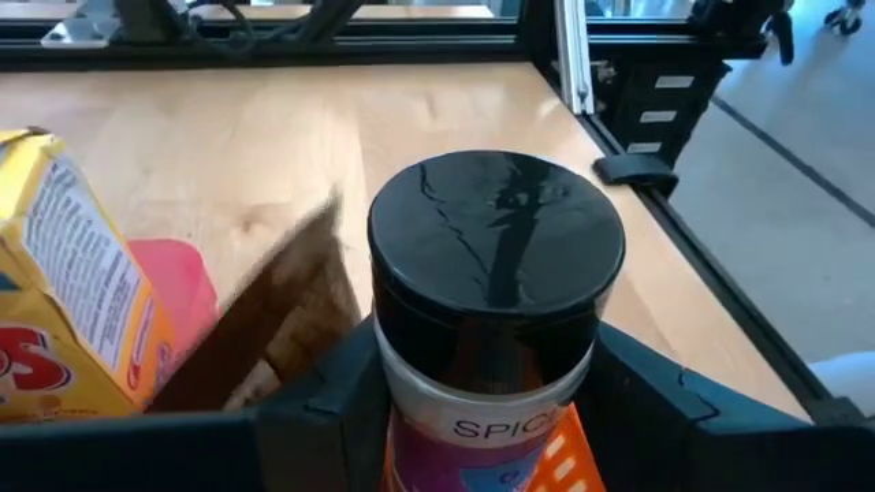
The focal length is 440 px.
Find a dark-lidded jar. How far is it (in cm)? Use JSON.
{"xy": [496, 239], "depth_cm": 7.2}
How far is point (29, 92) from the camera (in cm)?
35.9
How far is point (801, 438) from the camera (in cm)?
4.3
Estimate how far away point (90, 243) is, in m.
0.114
